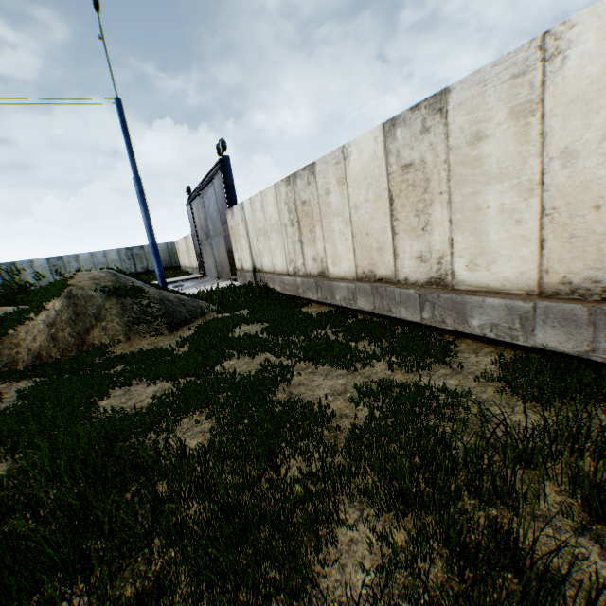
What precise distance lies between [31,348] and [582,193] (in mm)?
10081

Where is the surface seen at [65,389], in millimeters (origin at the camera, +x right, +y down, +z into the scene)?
(-3972, 1451, 5074)

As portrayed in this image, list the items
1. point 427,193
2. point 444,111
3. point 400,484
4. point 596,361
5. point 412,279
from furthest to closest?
point 412,279
point 427,193
point 444,111
point 596,361
point 400,484

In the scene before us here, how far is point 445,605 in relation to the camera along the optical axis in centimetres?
164

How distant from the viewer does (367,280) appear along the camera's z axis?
677cm

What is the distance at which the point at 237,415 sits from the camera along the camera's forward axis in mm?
3586

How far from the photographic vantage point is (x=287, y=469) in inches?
106

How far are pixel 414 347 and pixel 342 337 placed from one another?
4.08ft

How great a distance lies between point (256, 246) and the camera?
12391mm

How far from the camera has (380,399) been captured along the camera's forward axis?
12.0 feet

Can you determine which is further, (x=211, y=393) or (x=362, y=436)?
(x=211, y=393)

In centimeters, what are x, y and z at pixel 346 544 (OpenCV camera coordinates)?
(29, 162, 203)

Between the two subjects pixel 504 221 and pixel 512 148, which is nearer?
pixel 512 148

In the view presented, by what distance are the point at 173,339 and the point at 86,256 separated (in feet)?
102

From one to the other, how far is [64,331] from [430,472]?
27.0 ft

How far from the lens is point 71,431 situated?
384cm

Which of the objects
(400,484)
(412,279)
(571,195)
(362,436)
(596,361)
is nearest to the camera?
(400,484)

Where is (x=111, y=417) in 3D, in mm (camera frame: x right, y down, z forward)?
(-2571, 1530, 4062)

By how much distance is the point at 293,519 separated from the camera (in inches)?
89.2

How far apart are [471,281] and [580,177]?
1769mm

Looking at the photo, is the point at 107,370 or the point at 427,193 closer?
the point at 427,193

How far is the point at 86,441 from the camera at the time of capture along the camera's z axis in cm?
342

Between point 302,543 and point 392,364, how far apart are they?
2805 millimetres
